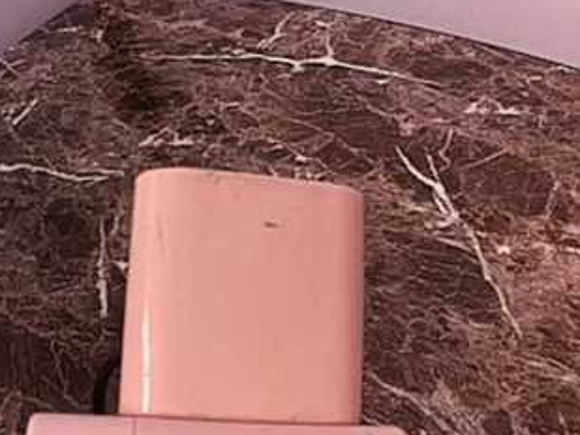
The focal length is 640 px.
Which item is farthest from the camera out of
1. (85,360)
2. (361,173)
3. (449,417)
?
(361,173)

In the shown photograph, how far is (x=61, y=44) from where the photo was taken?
640 millimetres

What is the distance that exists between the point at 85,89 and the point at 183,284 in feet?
1.659

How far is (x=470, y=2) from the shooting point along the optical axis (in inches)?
21.85

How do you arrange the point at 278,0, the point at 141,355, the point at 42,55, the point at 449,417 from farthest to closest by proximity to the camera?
the point at 278,0, the point at 42,55, the point at 449,417, the point at 141,355

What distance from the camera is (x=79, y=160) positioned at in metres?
0.485

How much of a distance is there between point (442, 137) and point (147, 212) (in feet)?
1.242

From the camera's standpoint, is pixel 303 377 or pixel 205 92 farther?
pixel 205 92

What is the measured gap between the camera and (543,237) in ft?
1.246

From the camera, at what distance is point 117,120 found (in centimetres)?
51.7

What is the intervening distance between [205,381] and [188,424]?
0.010 metres

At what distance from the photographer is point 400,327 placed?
0.346 m

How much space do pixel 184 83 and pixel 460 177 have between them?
0.830 feet

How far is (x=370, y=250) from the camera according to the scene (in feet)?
1.273

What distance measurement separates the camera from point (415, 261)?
14.89 inches

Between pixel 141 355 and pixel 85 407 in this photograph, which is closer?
pixel 141 355

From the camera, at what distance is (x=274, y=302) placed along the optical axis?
0.106 metres

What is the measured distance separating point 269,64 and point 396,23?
6.07 inches

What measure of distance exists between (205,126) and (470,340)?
0.267 metres

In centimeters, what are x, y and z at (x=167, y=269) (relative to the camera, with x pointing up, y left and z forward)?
(-0.8, 2.0, 10.4)

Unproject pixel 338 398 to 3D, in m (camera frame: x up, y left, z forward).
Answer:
(-0.030, -0.008, 0.104)

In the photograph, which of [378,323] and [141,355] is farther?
[378,323]

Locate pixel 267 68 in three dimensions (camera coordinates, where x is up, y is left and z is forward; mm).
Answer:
(129, 18, 546)
